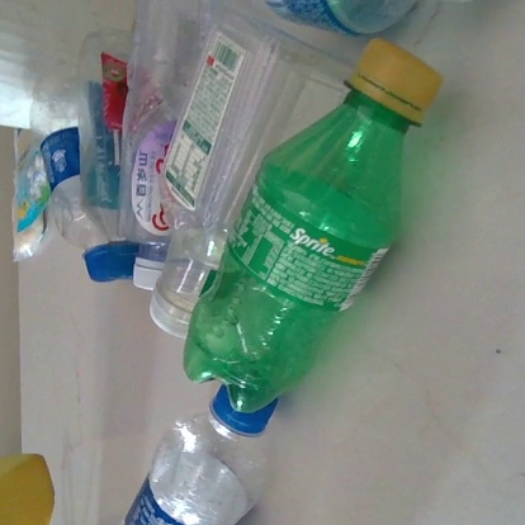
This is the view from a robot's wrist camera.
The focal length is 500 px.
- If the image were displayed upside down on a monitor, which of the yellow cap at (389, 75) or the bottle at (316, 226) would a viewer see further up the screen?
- the bottle
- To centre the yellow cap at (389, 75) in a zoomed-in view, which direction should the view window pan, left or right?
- right
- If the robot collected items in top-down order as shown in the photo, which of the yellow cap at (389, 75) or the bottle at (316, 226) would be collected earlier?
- the yellow cap
